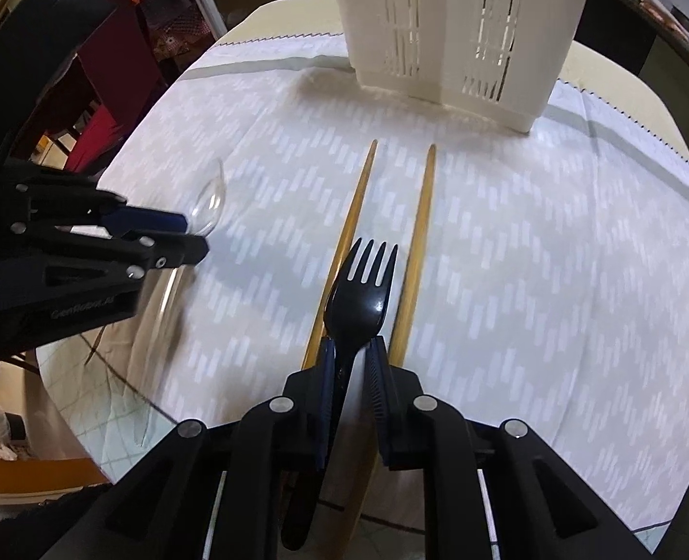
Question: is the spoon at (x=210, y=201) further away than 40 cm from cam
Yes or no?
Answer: No

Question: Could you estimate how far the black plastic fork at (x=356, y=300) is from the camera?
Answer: 12.9 cm

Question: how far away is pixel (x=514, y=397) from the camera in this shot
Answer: 11.4 cm

